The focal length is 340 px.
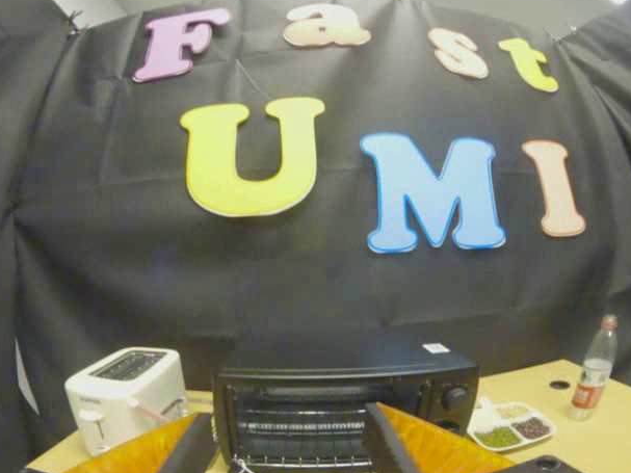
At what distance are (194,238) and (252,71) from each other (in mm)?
558

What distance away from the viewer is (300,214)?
2.512 ft

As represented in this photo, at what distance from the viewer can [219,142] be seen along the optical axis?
773mm

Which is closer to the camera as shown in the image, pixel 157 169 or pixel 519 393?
pixel 519 393

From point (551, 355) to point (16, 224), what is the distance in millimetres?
1606

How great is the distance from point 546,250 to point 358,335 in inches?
25.18

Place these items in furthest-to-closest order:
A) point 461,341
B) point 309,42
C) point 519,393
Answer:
point 309,42 → point 461,341 → point 519,393

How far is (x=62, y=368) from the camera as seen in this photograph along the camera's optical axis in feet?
2.120

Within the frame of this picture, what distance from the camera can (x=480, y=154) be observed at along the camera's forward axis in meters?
0.812

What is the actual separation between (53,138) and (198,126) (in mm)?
488

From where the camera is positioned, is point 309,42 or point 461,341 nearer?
point 461,341

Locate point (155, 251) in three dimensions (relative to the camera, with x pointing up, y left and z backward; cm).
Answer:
(-3.4, 38.4, -73.4)

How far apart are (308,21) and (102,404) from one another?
1.238m

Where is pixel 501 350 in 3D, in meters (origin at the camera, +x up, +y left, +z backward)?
(-0.329, -0.512, -0.745)

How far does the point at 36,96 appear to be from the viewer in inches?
27.63

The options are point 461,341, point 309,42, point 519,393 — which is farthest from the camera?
point 309,42

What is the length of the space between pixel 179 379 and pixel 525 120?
4.006 feet

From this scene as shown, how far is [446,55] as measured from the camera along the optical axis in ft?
2.800

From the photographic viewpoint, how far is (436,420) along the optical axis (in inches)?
14.85

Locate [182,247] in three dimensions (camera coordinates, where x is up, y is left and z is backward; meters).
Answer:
(-0.027, 0.313, -0.740)

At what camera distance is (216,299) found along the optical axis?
0.736 metres

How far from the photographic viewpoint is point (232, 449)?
0.385 m

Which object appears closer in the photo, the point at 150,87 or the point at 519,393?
the point at 519,393
